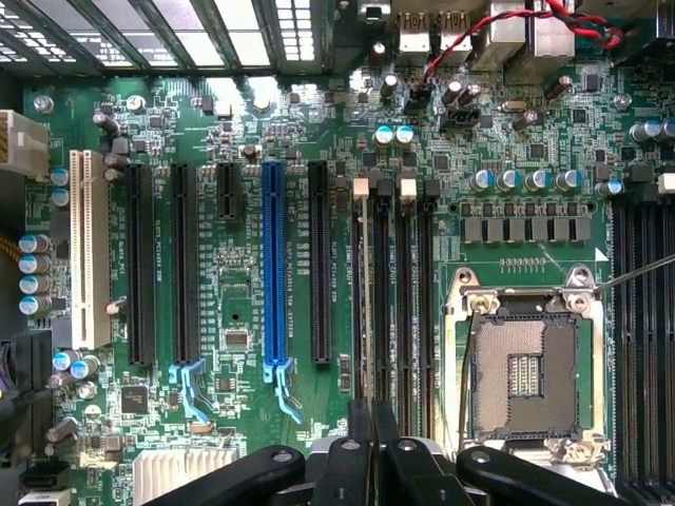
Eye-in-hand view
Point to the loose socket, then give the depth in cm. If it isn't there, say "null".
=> null
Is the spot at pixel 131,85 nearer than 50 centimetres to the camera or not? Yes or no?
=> Yes
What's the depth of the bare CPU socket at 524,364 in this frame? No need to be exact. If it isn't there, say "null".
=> Approximately 19 centimetres
